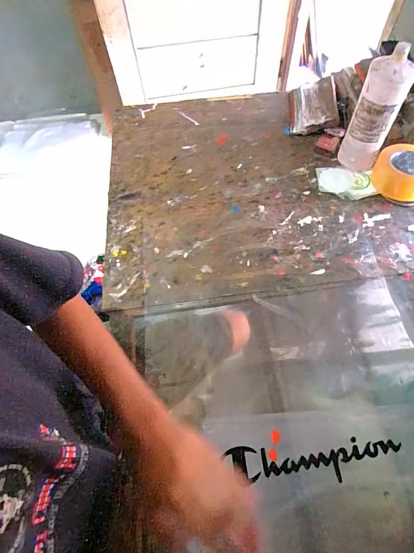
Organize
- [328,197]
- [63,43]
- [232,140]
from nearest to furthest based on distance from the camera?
[328,197] < [232,140] < [63,43]

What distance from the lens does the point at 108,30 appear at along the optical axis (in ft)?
4.067

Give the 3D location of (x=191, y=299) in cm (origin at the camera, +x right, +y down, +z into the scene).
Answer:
(-2.7, 4.3, 56.4)

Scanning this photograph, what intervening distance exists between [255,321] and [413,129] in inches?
24.46

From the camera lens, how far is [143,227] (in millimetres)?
640

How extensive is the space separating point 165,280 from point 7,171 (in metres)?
1.529

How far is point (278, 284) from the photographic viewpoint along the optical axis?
1.874ft

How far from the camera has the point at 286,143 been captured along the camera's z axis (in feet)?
2.481

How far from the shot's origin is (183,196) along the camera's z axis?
2.224 ft

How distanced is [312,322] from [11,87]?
5.208ft

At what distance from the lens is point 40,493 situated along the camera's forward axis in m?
0.266

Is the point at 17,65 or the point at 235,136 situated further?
the point at 17,65

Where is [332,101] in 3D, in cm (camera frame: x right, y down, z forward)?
(30.7, -42.5, 73.7)

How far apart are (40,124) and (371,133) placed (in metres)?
1.682

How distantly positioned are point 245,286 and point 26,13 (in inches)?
53.68

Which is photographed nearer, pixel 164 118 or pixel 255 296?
pixel 255 296

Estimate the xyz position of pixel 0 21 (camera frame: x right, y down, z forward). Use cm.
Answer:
(-75.2, -93.5, 119.6)

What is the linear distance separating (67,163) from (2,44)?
0.559 metres

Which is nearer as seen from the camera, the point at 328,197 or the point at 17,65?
the point at 328,197

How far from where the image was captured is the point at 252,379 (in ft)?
1.631

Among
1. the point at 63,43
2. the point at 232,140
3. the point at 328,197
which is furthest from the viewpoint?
the point at 63,43

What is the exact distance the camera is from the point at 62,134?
168.4 centimetres

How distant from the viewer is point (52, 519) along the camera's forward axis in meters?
0.278
